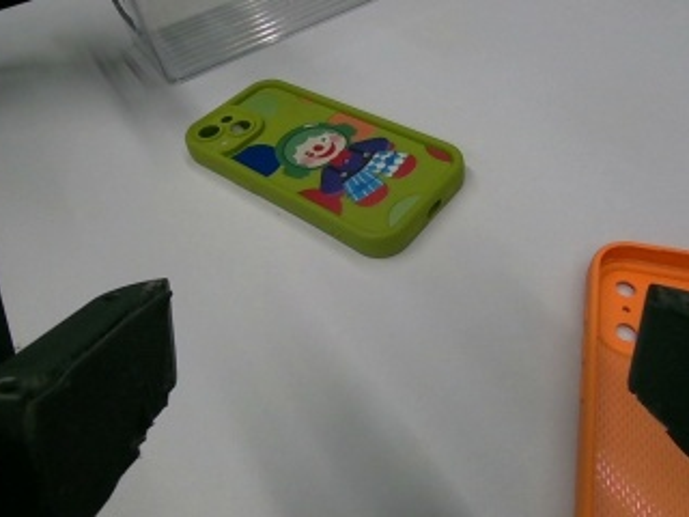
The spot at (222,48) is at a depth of 14.0 inches.
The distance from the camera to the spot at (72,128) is 12.5 inches.
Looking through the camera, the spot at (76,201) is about 10.6 inches away.
